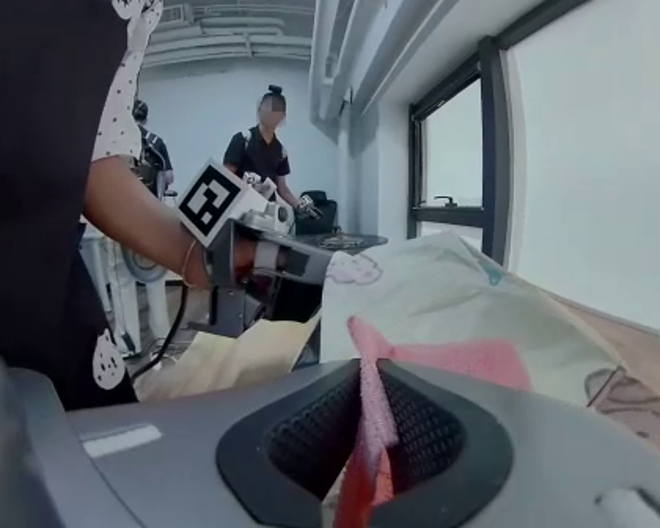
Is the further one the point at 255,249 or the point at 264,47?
the point at 264,47

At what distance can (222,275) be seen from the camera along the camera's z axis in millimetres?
204

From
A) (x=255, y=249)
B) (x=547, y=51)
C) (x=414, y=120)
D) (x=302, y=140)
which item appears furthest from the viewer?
(x=302, y=140)

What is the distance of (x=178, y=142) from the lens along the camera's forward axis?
2.389 metres

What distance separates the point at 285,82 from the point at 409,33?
71.98 inches

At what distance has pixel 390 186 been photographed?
1709 mm

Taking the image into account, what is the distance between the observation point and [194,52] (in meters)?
1.945

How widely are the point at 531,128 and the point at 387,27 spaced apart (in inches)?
39.30

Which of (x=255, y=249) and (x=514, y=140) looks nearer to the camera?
(x=255, y=249)

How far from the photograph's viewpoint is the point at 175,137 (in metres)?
2.371

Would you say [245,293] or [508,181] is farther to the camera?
[508,181]

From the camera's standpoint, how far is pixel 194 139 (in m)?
2.399

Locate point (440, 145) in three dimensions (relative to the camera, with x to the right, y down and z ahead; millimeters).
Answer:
(719, -786, 1339)

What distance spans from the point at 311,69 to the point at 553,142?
5.397 feet

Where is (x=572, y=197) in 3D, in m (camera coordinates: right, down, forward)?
(0.845, -0.222, 0.554)

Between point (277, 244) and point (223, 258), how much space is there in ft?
0.158

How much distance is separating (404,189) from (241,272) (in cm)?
174.8

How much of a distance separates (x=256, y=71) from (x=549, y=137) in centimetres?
294.0

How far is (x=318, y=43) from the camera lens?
1.122 metres

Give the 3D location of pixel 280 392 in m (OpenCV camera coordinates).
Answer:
(-0.018, 0.045, 0.079)

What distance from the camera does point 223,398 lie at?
0.072m

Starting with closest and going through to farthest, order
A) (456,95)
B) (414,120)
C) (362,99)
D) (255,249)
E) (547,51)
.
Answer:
1. (255,249)
2. (547,51)
3. (456,95)
4. (414,120)
5. (362,99)

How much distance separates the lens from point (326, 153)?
2.532m
